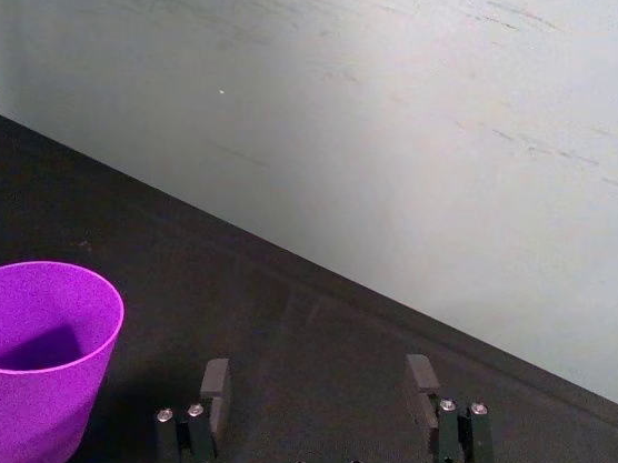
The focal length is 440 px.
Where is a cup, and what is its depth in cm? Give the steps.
Position in the image: (29, 331)
Endpoints: (16, 265), (69, 455)
Apparent span = √((69 - 16)² + (455 - 265)²) = 197 px
Physical span ≈ 8.9 cm
Depth = focal length × physical span / apparent span = 440 × 8.9 / 197 = 19.9 cm
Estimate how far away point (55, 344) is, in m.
0.212
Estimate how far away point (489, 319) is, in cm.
70.8
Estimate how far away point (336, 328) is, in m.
0.348
